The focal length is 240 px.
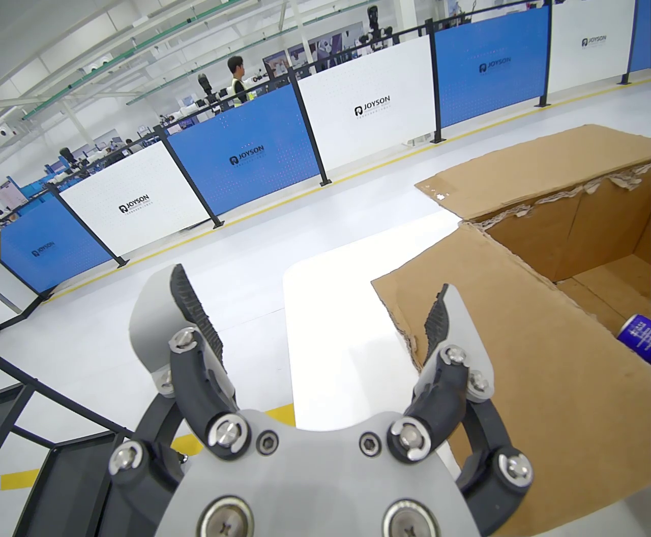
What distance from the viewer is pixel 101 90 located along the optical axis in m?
5.042

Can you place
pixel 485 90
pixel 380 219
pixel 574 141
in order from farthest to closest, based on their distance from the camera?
pixel 485 90 > pixel 380 219 > pixel 574 141

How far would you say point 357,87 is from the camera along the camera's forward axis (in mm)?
2421

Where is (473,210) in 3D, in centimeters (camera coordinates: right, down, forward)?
(17.4, -7.1, 26.4)

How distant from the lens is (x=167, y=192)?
105.20 inches

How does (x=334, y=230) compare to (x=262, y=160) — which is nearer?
(x=334, y=230)

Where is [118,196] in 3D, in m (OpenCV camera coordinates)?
(-2.185, -0.862, 2.589)

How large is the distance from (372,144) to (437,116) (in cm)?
80.3

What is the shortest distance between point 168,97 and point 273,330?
6.602m

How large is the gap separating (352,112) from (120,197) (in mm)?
2699

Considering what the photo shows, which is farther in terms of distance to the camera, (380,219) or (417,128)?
(417,128)

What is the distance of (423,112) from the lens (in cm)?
266.6

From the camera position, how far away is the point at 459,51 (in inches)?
92.91

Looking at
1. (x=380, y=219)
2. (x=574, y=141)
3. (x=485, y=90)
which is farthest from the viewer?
(x=485, y=90)

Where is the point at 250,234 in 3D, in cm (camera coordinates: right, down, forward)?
(-67.2, -41.2, 251.8)

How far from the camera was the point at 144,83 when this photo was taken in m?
5.059

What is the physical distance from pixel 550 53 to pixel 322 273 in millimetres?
4189

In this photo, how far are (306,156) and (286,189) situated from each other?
55.7 centimetres

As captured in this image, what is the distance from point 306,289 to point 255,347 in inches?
41.81

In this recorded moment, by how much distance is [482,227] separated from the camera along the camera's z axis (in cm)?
26.4

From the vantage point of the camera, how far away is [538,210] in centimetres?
26.5

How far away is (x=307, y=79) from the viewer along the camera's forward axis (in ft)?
7.586

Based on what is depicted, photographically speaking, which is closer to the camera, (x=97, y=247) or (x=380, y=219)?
(x=380, y=219)
